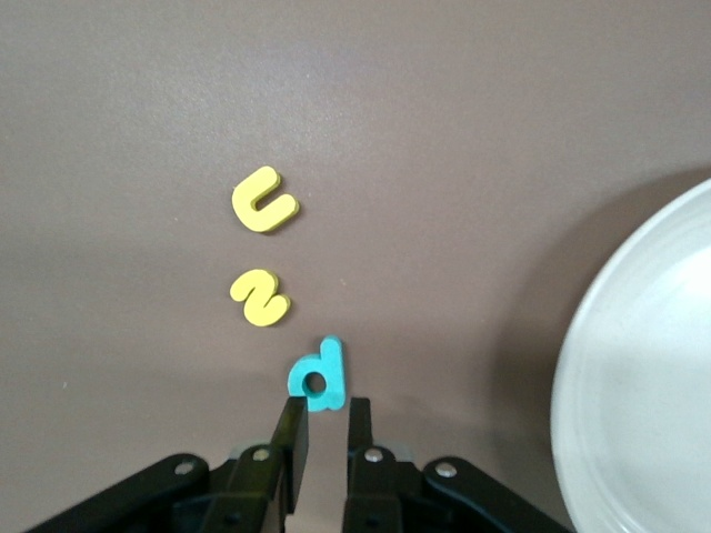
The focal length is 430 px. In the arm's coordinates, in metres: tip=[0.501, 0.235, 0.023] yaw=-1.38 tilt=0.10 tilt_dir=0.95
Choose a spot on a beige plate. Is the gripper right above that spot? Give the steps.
Beige plate: at (644, 378)
Where the gripper would land: (337, 402)
Gap right in the picture ≈ 0.130 m
Gap up in the picture ≈ 0.010 m
Picture right, in the arm's axes = (cos(yaw), sin(yaw)) = (cos(-1.38), sin(-1.38)) = (0.190, -0.982)
Picture up, in the arm's axes = (-sin(yaw), cos(yaw)) = (0.982, 0.190)
Move = gap right * picture right + gap up * picture up = 0.130 * (0.190, -0.982) + 0.010 * (0.982, 0.190) = (0.035, -0.126) m
New position = tip + move = (0.501, 0.235) + (0.035, -0.126) = (0.536, 0.109) m
Distance to move = sqrt(0.035^2 + (-0.126)^2) = 0.131 m
Lined up (within 0.02 m)? 0.131 >= 0.02, so no
